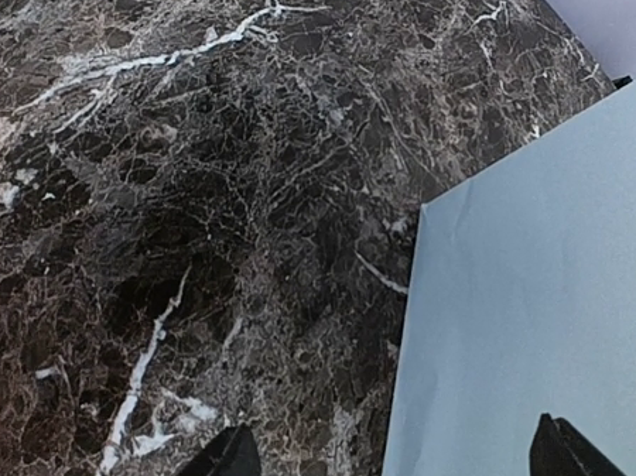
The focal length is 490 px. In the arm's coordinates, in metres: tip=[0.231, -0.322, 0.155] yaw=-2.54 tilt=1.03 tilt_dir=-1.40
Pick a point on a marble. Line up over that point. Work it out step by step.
Marble: at (204, 127)
Spot straight below the gripper: (219, 429)
Offset right in the image ≈ -0.028 m
Offset up in the image ≈ 0.153 m
Image right, in the arm's axes = (cos(yaw), sin(yaw)) = (cos(-2.54), sin(-2.54)) = (-0.824, -0.566)
Image up, in the arm's axes = (-sin(yaw), cos(yaw)) = (0.566, -0.824)
Move = offset right × image right + offset up × image up = -0.028 × (-0.824, -0.566) + 0.153 × (0.566, -0.824) = (0.110, -0.110) m
Target = tip + move = (0.231, -0.322) + (0.110, -0.110) = (0.341, -0.432) m
Length of the move = √(0.110² + (-0.110)²) = 0.156 m
Already lined up (within 0.02 m)? 0.156 ≥ 0.02, so no
